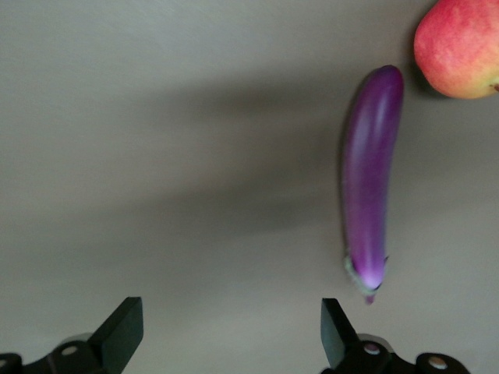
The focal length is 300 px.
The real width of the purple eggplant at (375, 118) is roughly 0.039 meters.
